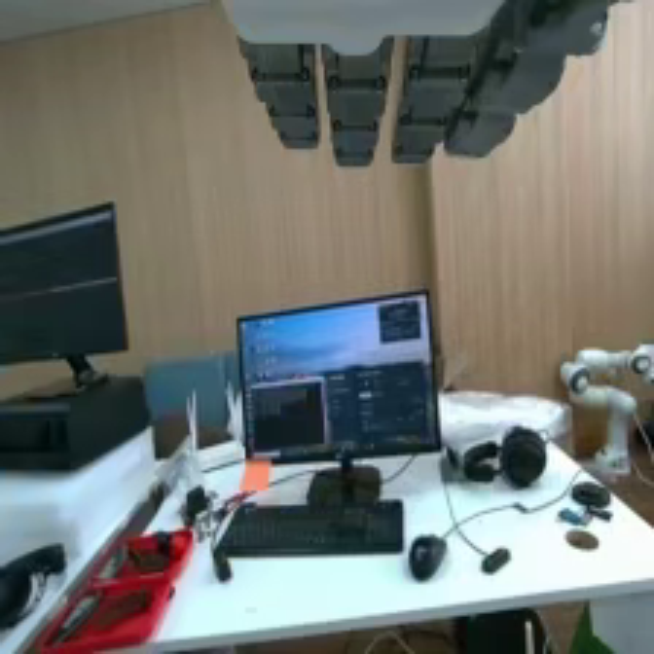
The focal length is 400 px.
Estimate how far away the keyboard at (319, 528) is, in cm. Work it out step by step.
Actual span: about 43.4 cm
Opposite edges: (225, 531), (400, 526)
Apparent span = sqrt((400 - 225)^2 + (531 - 526)^2) = 175 px
Depth = focal length * actual span / apparent span = 400 * 43.4 / 175 = 99.2 cm
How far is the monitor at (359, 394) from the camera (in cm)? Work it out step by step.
Actual span: about 54.6 cm
Opposite edges: (242, 404), (437, 389)
Apparent span = sqrt((437 - 242)^2 + (404 - 389)^2) = 196 px
Depth = focal length * actual span / apparent span = 400 * 54.6 / 196 = 111.4 cm
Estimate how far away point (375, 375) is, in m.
1.09
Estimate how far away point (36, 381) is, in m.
2.94
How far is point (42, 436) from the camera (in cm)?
109.8
